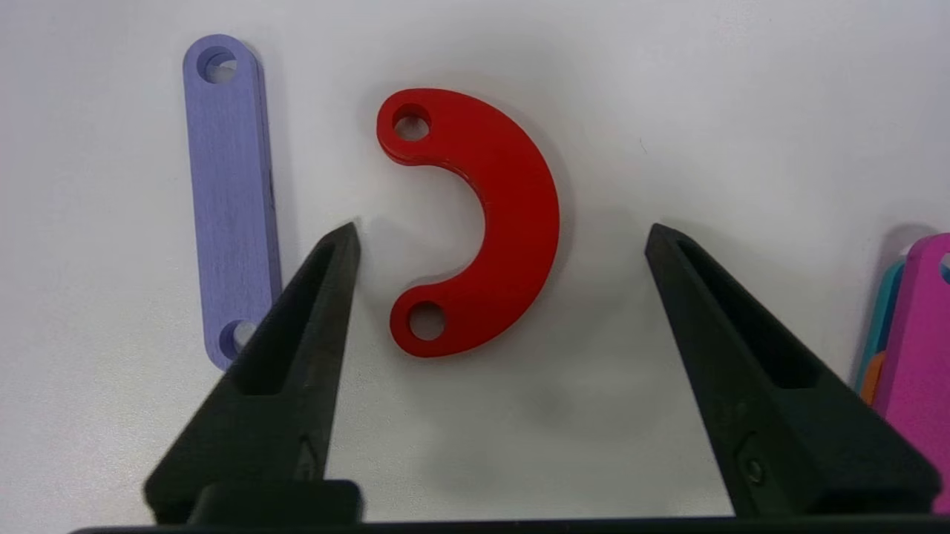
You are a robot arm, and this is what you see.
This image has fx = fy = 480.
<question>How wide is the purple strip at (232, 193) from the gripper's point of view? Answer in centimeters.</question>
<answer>1.9 centimeters</answer>
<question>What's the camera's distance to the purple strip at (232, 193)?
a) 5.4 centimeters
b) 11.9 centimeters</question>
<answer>b</answer>
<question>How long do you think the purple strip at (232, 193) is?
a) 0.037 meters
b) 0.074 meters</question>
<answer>b</answer>
